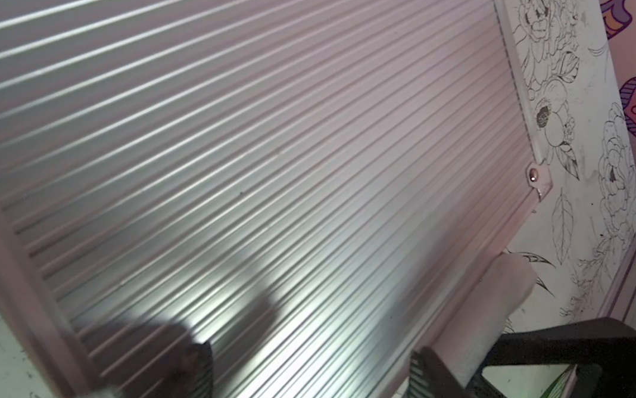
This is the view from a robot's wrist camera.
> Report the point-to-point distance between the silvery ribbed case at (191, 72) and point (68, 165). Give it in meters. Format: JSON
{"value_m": 0.033}
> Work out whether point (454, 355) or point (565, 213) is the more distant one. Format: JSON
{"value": "point (565, 213)"}
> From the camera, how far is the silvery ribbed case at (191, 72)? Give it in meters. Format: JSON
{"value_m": 0.094}
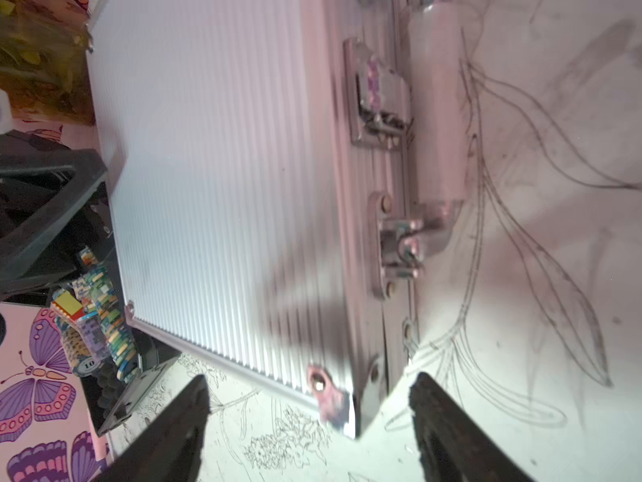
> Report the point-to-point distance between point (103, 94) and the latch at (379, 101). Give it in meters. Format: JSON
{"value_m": 0.197}
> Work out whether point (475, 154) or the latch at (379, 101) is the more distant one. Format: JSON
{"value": "point (475, 154)"}
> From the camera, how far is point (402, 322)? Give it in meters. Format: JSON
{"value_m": 0.115}
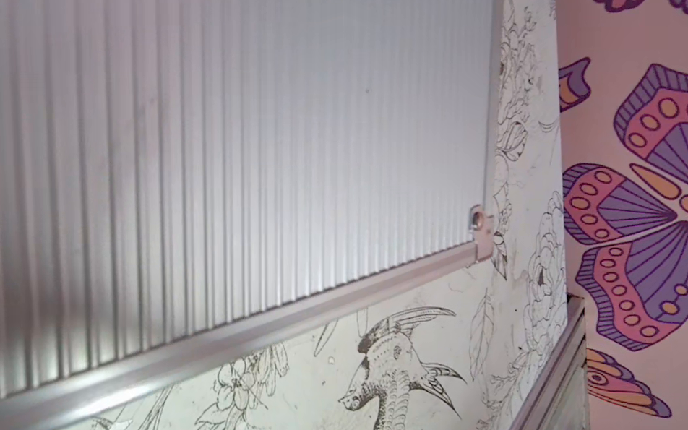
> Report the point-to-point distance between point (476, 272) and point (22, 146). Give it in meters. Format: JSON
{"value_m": 0.336}
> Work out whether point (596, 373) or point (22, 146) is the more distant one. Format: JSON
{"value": "point (596, 373)"}
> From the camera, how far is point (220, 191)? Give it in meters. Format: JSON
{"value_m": 0.091}
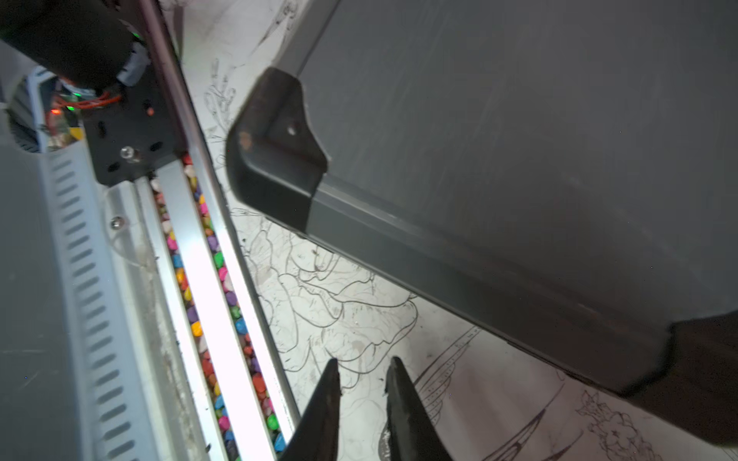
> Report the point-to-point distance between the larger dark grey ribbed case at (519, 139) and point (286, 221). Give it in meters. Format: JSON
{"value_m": 0.091}
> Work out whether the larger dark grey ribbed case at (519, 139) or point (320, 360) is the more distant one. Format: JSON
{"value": "point (320, 360)"}
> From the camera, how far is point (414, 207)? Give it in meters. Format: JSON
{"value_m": 0.090}
